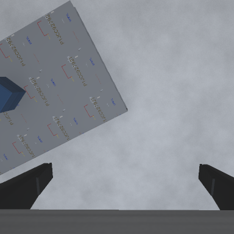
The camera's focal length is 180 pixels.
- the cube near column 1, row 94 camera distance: 19.6 cm.
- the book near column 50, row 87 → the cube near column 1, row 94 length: 5.0 cm.
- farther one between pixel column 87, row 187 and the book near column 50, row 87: Pixel column 87, row 187.
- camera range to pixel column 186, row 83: 22.4 cm.
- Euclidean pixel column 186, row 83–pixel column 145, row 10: 10.2 cm.
